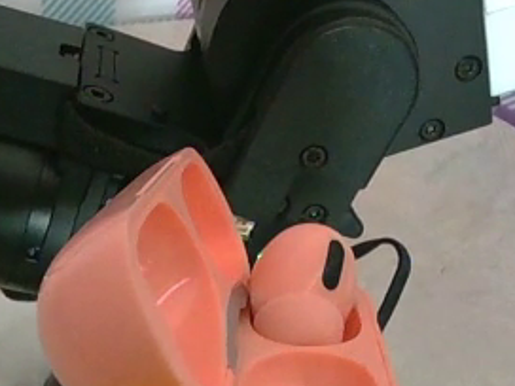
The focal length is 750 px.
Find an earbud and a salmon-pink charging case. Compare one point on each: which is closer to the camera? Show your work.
Earbud: pixel (301, 279), depth ≈ 9.8 cm
Salmon-pink charging case: pixel (150, 339), depth ≈ 6.3 cm
Depths: 6.3 < 9.8
Closer to the camera: salmon-pink charging case
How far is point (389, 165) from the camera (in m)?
0.68
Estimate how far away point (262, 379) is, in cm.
8.3
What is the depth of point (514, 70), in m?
0.18
